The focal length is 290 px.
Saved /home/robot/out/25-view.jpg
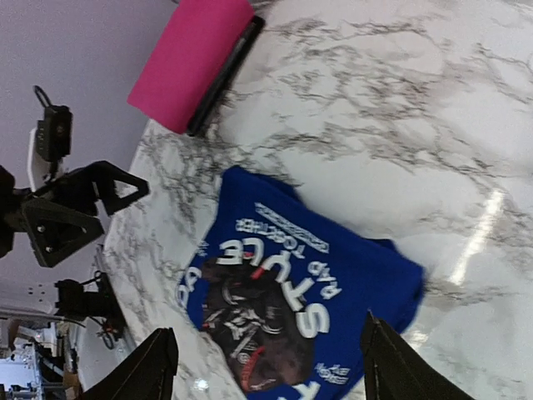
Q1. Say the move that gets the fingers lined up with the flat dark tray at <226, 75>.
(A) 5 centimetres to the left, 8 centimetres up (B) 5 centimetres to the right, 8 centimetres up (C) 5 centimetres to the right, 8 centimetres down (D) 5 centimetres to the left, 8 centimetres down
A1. A

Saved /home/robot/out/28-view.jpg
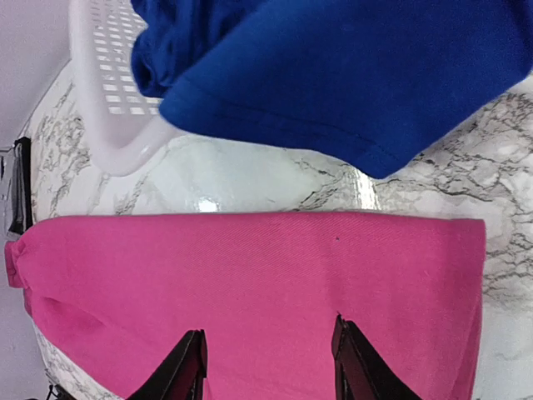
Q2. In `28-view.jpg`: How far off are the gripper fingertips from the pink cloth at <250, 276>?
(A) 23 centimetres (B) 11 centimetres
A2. B

